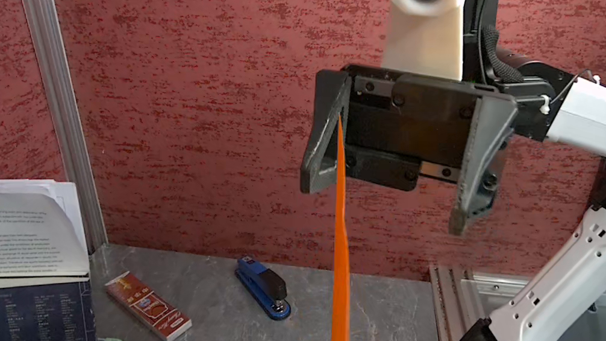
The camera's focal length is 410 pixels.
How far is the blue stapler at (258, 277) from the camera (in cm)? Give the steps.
True size: about 14.4 cm
Endpoints: (243, 257), (288, 314)
Size in pixels = sqrt((288 - 243)^2 + (314 - 257)^2) = 73 px
Depth = focal length * true size / size in pixels = 410 * 14.4 / 73 = 80.9 cm
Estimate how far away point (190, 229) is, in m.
0.883
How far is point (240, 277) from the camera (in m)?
0.811
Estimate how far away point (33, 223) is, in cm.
50.4
